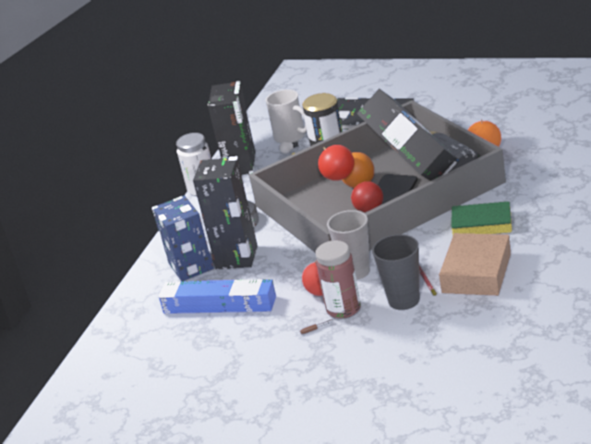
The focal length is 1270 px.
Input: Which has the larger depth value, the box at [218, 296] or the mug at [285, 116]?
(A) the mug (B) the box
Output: A
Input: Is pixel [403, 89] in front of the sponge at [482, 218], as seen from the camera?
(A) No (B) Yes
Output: A
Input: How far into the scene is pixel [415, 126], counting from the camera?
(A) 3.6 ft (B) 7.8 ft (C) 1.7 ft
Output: B
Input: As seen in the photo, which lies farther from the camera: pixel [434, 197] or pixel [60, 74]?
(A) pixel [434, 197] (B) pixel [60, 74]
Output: B
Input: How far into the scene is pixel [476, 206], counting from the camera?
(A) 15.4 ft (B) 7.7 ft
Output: B
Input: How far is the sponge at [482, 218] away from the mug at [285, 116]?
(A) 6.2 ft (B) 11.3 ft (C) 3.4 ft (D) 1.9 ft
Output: D
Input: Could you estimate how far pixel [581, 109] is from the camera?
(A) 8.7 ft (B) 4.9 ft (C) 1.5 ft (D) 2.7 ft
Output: A
